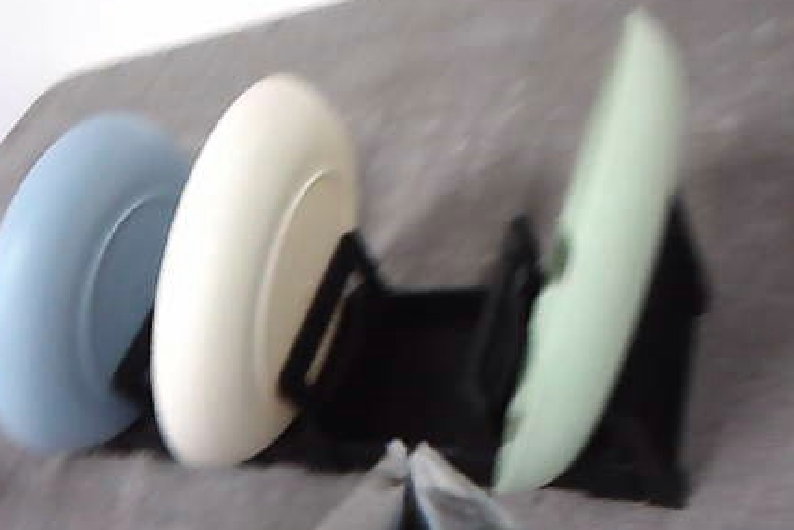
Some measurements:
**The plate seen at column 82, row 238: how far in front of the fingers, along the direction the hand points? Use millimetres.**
about 283 mm

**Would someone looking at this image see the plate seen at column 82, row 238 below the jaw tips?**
no

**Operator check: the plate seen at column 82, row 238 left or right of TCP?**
left

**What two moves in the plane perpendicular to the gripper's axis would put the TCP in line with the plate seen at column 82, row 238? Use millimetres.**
left 161 mm, down 43 mm

